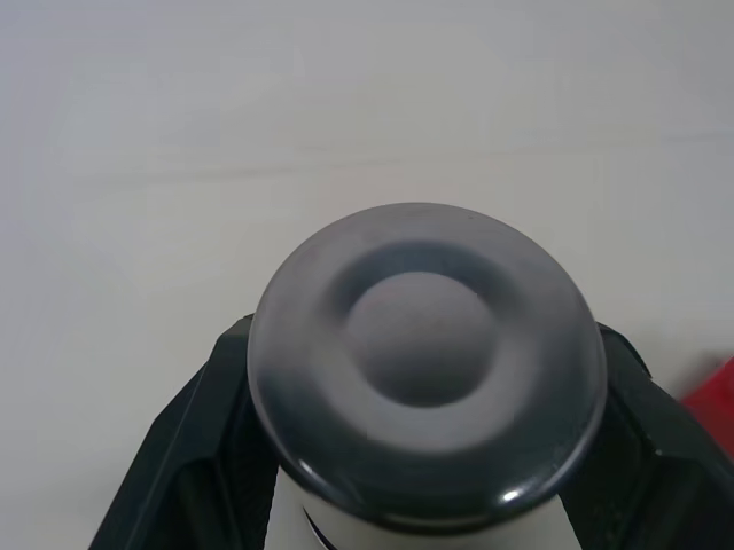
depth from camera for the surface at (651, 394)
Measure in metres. roughly 0.062m
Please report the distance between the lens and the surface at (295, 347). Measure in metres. roughly 0.063m
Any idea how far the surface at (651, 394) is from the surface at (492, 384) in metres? roughly 0.022m
